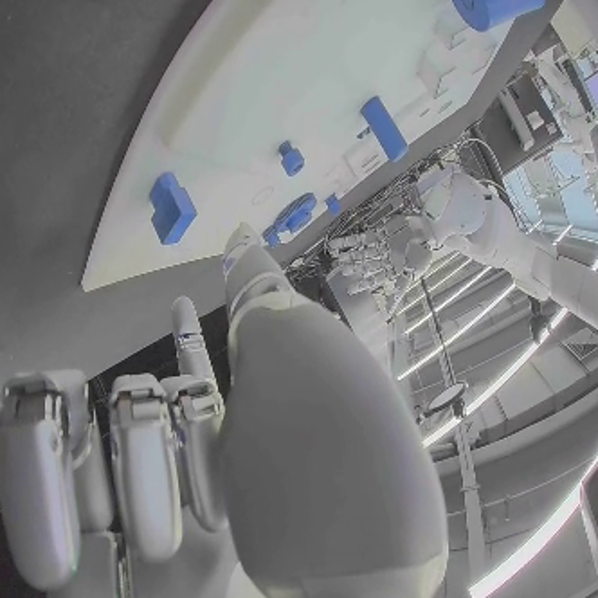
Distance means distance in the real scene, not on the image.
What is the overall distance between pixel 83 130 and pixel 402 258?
18.62 inches

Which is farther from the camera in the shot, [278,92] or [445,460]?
[445,460]

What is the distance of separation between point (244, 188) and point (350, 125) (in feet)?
0.30

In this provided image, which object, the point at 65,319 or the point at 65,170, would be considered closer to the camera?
the point at 65,170

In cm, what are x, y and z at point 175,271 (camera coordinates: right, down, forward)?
(-13.4, -2.8, 24.3)

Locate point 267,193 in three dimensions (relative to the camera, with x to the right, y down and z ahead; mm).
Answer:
(-28, -82, 229)

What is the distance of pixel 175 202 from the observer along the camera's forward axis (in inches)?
4.31

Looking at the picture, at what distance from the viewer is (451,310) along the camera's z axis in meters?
4.59

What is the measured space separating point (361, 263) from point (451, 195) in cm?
21.3

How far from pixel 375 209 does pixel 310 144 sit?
61.8cm

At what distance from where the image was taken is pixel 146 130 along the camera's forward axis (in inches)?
3.19

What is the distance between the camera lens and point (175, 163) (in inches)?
4.32

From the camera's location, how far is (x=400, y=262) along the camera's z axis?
0.45m

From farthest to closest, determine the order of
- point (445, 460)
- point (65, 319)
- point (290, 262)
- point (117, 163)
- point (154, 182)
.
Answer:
point (445, 460), point (290, 262), point (65, 319), point (154, 182), point (117, 163)

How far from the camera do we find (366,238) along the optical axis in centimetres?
49.5

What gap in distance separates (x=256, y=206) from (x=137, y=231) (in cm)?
12.9

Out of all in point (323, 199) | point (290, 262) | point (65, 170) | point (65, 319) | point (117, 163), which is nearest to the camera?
point (65, 170)

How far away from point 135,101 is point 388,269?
1.566 ft

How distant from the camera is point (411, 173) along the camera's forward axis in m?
0.66

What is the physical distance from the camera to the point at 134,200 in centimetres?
10.8

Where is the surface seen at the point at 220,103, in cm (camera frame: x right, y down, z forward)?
(-2.9, -6.7, 8.8)

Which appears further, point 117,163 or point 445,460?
point 445,460

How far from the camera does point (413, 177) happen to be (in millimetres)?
670
